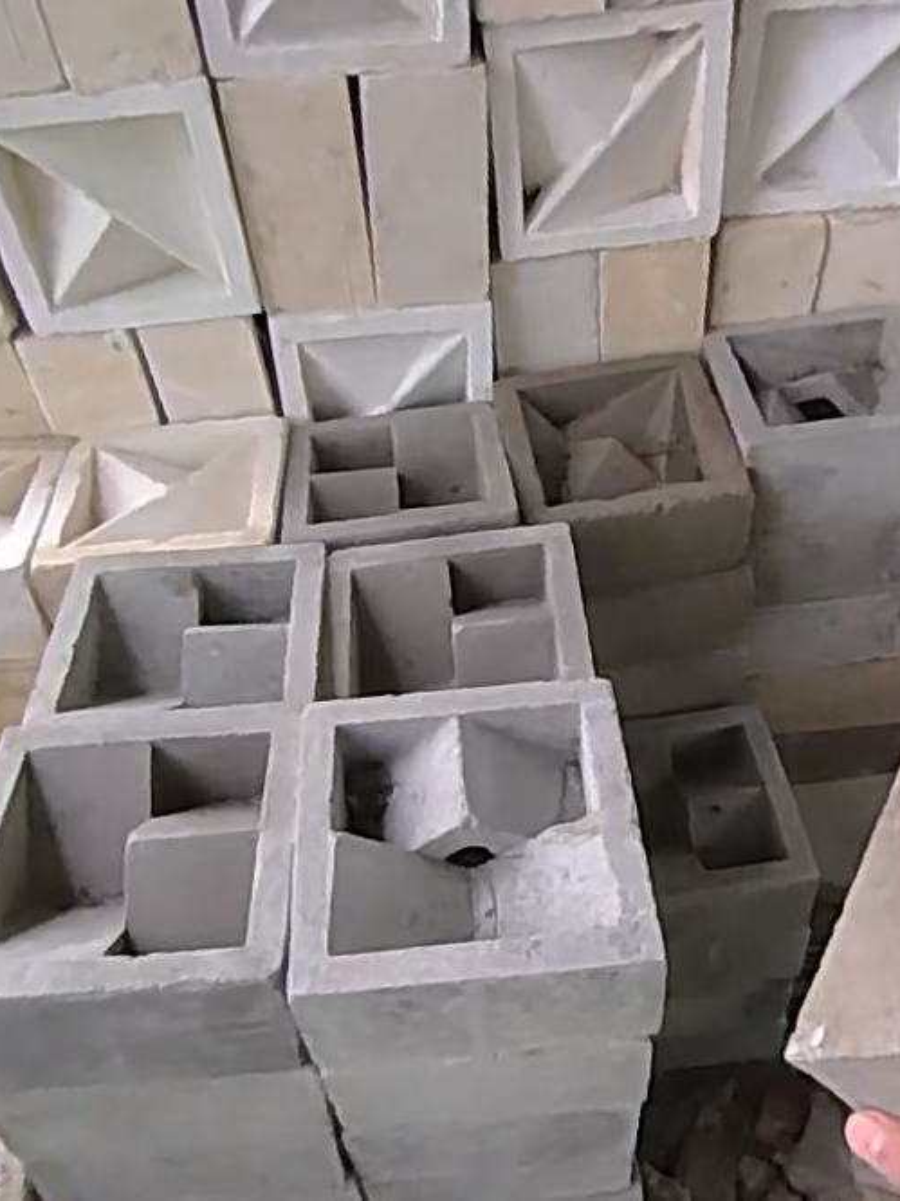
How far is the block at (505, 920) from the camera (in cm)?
66.6
